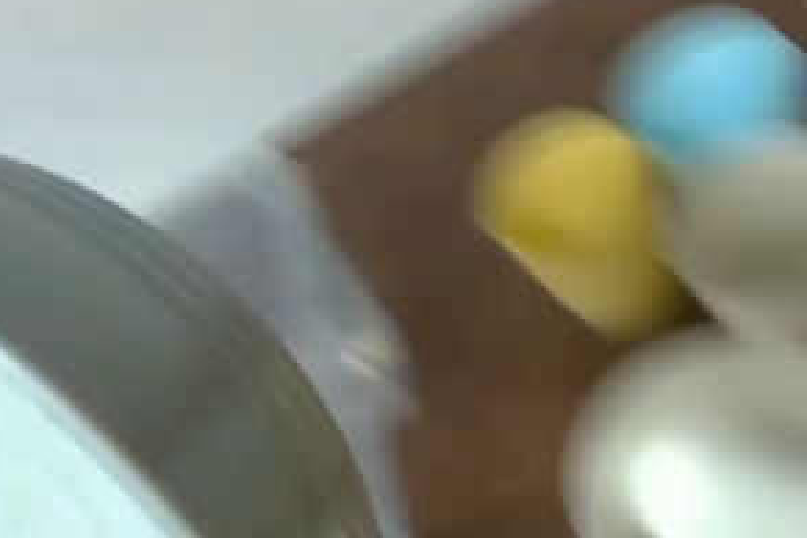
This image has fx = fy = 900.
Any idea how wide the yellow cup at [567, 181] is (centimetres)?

approximately 6.8cm

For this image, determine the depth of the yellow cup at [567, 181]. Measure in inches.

approximately 16.4in

